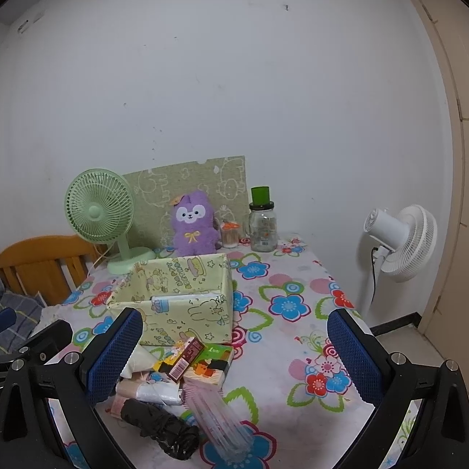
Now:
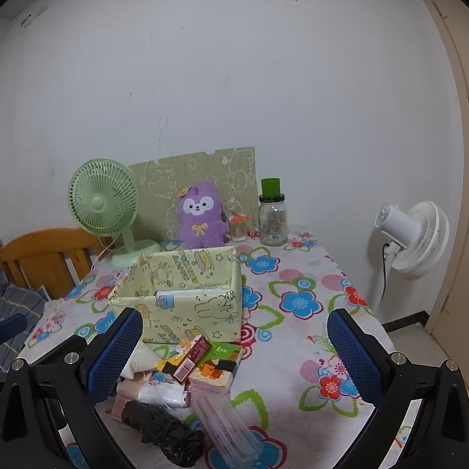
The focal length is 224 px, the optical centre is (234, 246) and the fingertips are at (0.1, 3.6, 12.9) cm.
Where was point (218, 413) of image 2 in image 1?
[211, 409]
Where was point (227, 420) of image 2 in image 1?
[220, 416]
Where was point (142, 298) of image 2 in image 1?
[138, 303]
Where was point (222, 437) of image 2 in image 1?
[216, 431]
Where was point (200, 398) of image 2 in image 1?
[194, 396]
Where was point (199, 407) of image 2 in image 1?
[194, 404]
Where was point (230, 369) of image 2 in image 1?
[222, 367]
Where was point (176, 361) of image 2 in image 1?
[171, 361]
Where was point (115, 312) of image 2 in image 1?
[113, 315]
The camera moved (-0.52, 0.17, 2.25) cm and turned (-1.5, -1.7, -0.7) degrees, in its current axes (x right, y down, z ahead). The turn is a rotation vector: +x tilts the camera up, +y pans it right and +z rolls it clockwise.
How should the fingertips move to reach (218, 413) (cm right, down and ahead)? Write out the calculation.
In image 1: (211, 409)
Lens distortion: too large to triangulate
Estimated depth ≈ 20.1 cm
Right of the camera ≈ -1.9 cm
Down from the camera ≈ 18.9 cm
From the fingertips = (right, down, depth) - fingertips = (-1.9, 18.9, 20.1) - (0.1, 3.6, 12.9) = (-2.0, 15.3, 7.2) cm
Between the fingers? no
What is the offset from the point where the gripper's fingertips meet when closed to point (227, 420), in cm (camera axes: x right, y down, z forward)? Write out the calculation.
In image 1: (220, 416)
Lens distortion: too large to triangulate
Estimated depth ≈ 18.9 cm
Right of the camera ≈ -0.7 cm
Down from the camera ≈ 19.0 cm
From the fingertips = (right, down, depth) - fingertips = (-0.7, 19.0, 18.9) - (0.1, 3.6, 12.9) = (-0.8, 15.4, 6.0) cm
Between the fingers? no
